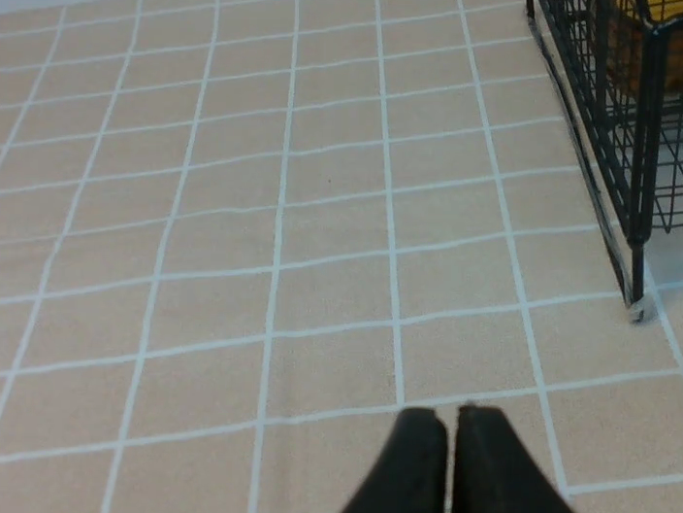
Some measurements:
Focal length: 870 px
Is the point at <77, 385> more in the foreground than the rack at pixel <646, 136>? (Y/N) N
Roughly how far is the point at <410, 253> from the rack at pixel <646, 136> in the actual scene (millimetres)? 127
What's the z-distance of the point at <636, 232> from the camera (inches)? 12.2
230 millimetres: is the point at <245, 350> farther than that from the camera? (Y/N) Y
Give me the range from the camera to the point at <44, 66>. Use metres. 0.559
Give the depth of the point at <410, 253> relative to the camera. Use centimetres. 38.0
